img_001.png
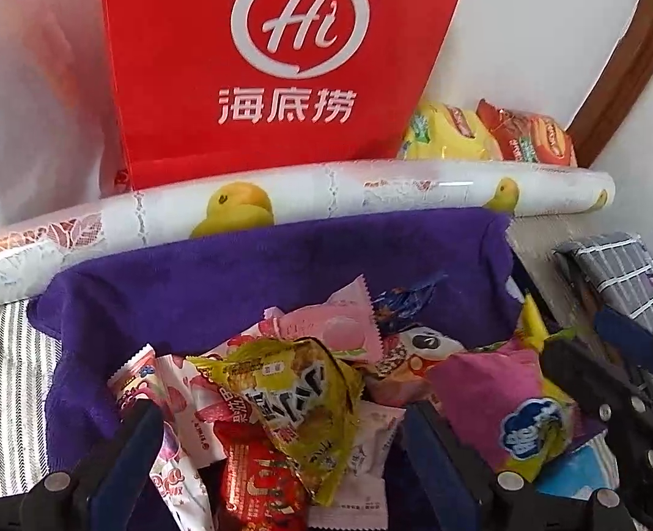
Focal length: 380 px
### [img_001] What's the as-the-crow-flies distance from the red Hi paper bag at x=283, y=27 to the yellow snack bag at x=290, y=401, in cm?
20.1

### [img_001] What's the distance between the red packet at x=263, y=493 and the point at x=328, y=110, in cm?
24.1

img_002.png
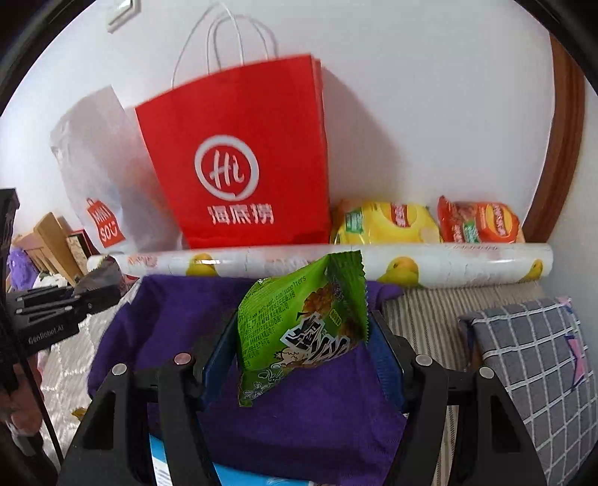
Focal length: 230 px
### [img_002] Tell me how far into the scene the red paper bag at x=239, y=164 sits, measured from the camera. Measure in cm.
23.9

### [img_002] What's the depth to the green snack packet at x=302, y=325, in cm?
8.5

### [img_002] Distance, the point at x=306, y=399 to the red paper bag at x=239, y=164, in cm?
25.5

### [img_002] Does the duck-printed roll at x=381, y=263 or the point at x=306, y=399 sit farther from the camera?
duck-printed roll at x=381, y=263

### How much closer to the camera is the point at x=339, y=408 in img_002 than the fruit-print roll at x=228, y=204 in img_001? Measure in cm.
4.2

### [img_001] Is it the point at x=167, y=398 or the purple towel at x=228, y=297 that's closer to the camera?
point at x=167, y=398

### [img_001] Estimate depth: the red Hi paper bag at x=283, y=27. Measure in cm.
19.0

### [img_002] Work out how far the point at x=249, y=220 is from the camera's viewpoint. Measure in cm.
29.3

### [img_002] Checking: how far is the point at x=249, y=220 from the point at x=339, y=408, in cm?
24.3

